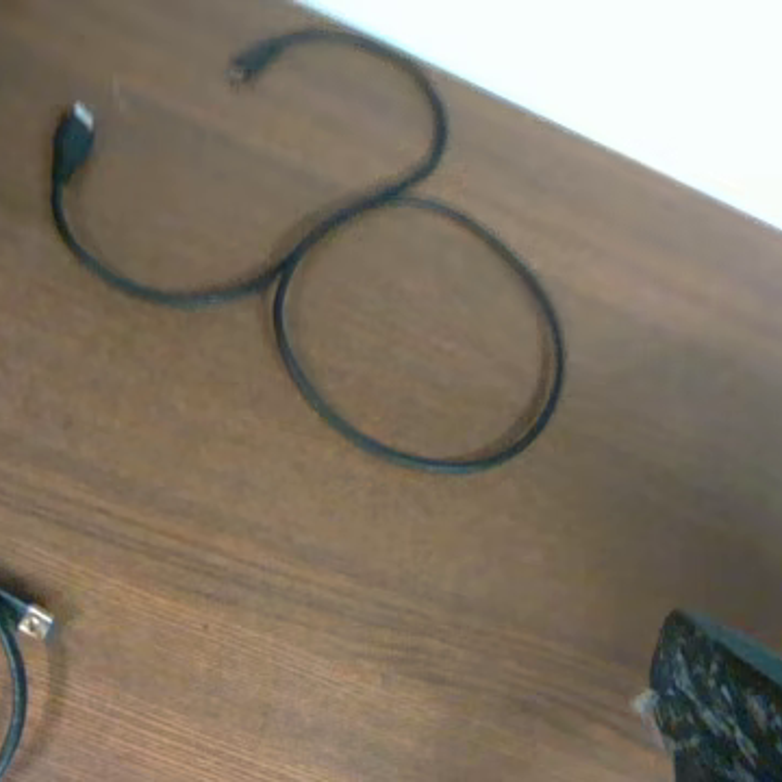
Input: Figure out whether the small plug at (74, 137) lies left or right of the hand.
Output: Left
Input: In gripper-forward terms, how far away is the small plug at (74, 137) from the tips? Roughly is fine.
Output: 361 mm
